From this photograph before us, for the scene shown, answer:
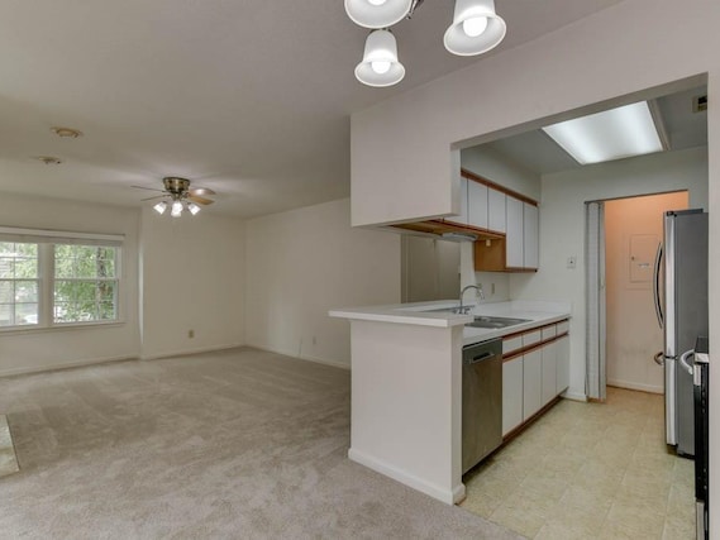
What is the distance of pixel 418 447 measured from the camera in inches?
89.4

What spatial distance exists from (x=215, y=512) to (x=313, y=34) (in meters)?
2.44

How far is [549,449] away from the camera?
279cm

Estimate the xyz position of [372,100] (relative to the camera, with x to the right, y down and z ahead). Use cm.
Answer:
(7, -108, 246)

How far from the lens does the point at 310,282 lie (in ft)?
19.6

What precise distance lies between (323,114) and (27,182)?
3.86 metres

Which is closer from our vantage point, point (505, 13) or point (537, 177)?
point (505, 13)

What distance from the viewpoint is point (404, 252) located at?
16.2 ft

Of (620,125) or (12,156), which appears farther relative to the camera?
(12,156)

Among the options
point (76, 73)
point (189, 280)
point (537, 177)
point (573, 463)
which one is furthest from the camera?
point (189, 280)

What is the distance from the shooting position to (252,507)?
2.06m

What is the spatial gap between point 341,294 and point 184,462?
3.28 metres

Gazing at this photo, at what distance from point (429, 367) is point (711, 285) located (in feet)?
4.16

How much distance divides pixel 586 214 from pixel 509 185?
37.5 inches

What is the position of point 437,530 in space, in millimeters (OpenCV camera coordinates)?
(370, 1266, 1897)

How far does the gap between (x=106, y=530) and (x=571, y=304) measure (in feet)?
13.5

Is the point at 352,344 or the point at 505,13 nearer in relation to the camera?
the point at 505,13

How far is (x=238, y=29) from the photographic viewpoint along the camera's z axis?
1.73 meters

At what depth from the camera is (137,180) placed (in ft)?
13.8

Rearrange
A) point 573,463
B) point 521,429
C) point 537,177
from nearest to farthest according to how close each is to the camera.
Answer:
point 573,463
point 521,429
point 537,177

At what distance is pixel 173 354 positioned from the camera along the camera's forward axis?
607 centimetres

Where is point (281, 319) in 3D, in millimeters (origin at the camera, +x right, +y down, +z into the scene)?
(-1329, 828, 6430)

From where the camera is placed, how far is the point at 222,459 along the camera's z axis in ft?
8.48
